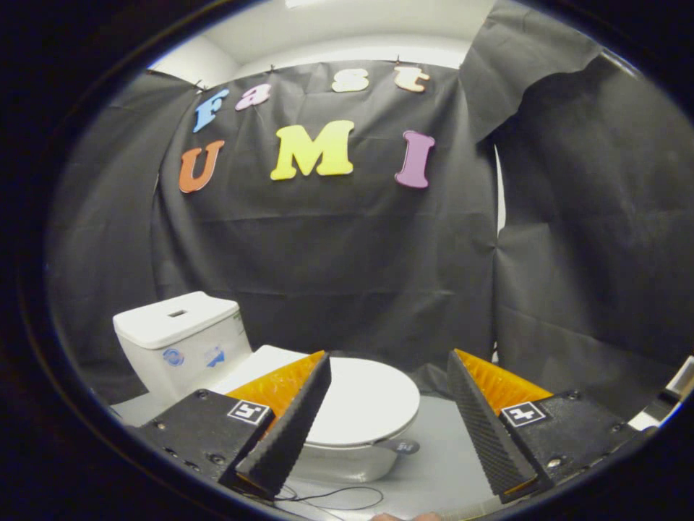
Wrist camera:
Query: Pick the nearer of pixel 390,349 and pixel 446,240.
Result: pixel 446,240
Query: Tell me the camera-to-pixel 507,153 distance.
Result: around 64.4 cm
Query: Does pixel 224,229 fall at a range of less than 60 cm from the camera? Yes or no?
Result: no
